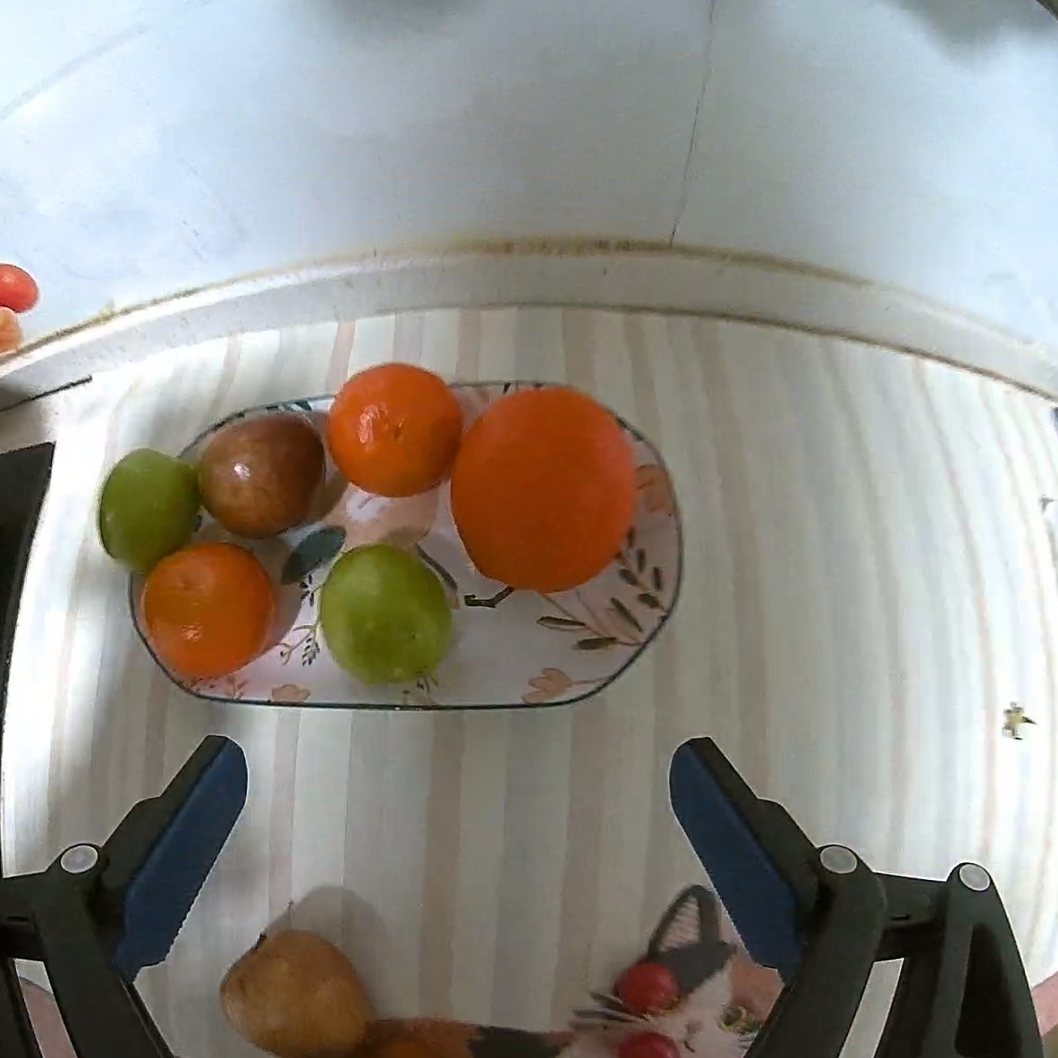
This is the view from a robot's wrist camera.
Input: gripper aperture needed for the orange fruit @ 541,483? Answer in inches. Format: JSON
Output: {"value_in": 2.8}
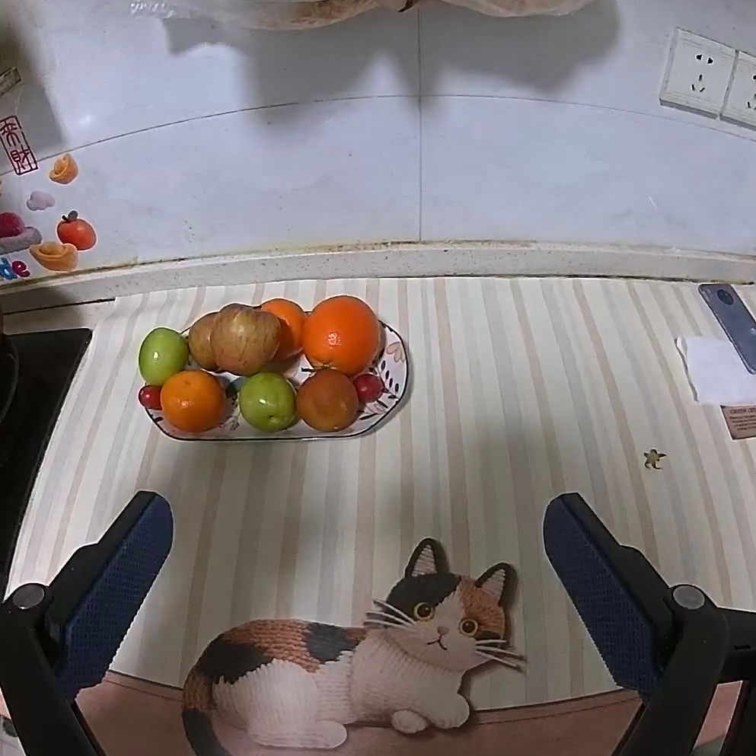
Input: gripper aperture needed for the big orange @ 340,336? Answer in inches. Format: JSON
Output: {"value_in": 2.9}
